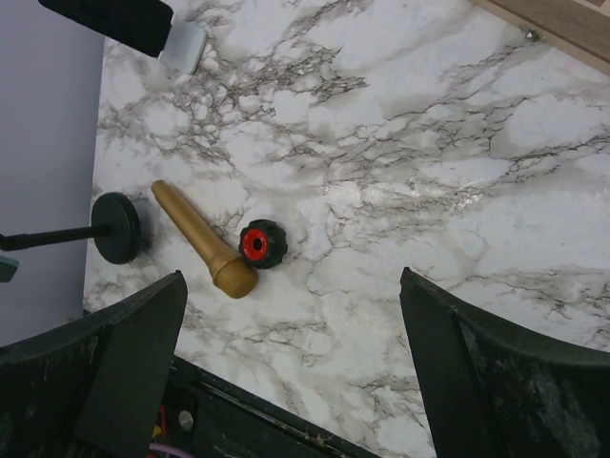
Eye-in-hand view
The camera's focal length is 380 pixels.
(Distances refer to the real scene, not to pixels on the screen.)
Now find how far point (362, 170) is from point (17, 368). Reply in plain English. The distance from point (17, 368) to point (362, 170) is 356mm.
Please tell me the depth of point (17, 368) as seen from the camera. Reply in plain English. The estimated depth of point (17, 368) from the camera is 63mm.
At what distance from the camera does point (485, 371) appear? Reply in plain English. The range from the camera to point (485, 371) is 78mm.
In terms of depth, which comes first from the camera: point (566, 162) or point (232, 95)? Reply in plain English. Depth-wise, of point (566, 162) and point (232, 95), the nearer is point (566, 162).
